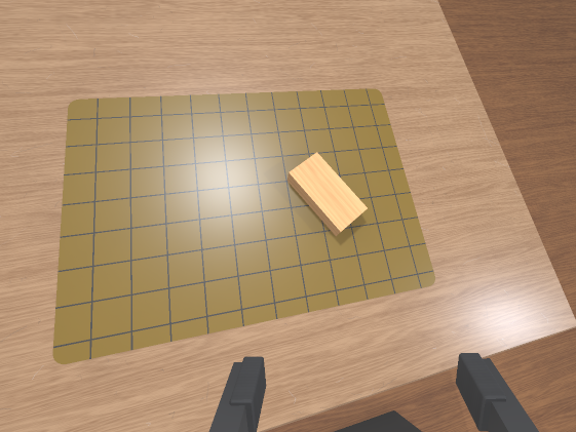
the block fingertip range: 24.0 centimetres
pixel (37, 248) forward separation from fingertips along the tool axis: 17.8 centimetres
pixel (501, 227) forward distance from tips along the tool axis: 28.3 centimetres
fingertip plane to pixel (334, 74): 36.6 centimetres
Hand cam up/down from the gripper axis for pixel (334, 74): up
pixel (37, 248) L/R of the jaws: left
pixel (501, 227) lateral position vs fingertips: right by 21.2 centimetres
